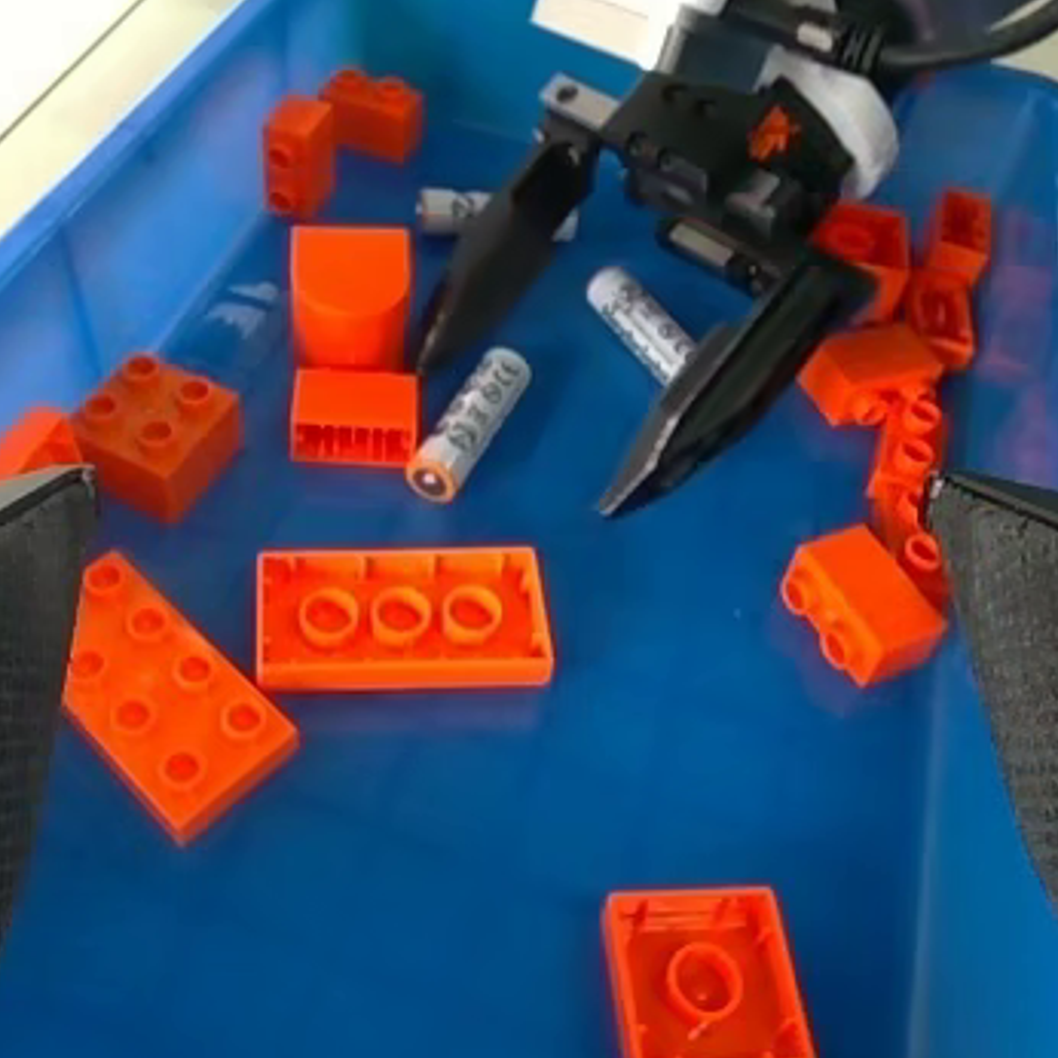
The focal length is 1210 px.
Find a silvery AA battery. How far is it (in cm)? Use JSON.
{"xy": [496, 383], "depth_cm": 29.4}
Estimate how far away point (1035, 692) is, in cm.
8.6
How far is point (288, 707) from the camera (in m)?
0.243
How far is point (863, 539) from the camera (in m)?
0.264
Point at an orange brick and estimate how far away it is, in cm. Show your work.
Location: (169, 710)
Edge pixels: (95, 745), (207, 645)
Size in pixels = sqrt((207 - 95)^2 + (745 - 645)^2) = 150 px
Physical size: about 2.8 cm
Distance from the camera = focal length * physical size / size in pixels = 1210 * 2.8 / 150 = 22.6 cm
